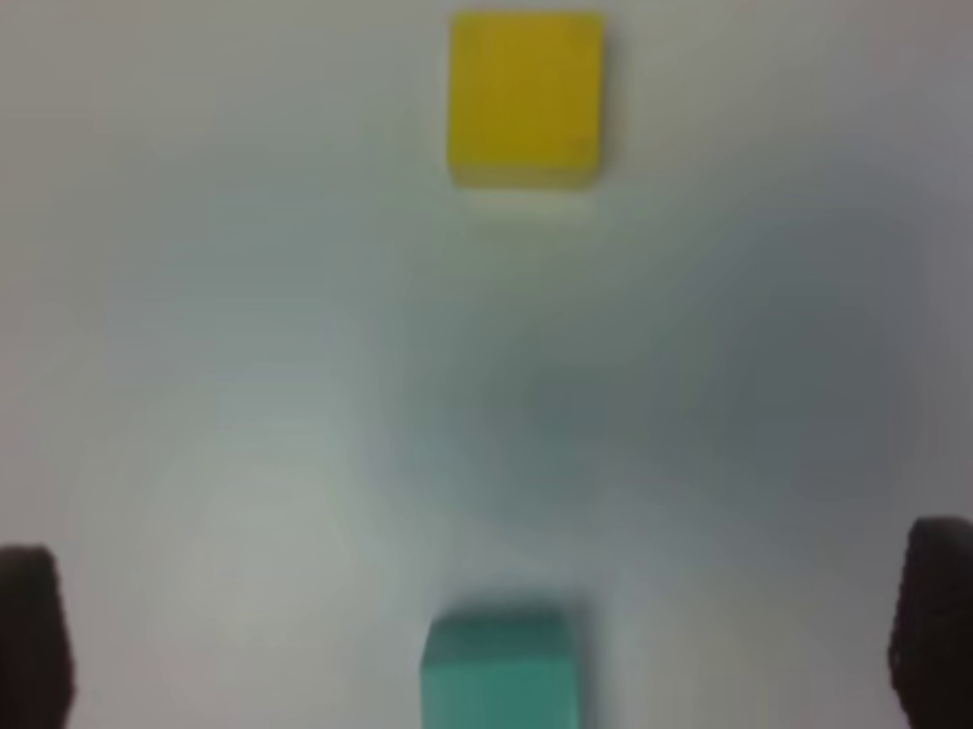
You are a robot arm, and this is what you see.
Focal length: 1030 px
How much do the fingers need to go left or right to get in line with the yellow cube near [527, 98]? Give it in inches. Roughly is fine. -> right 1 in
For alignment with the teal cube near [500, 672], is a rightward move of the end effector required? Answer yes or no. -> yes
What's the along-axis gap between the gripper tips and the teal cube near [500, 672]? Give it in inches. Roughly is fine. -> 4 in
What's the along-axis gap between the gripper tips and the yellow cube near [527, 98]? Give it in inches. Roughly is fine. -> 7 in
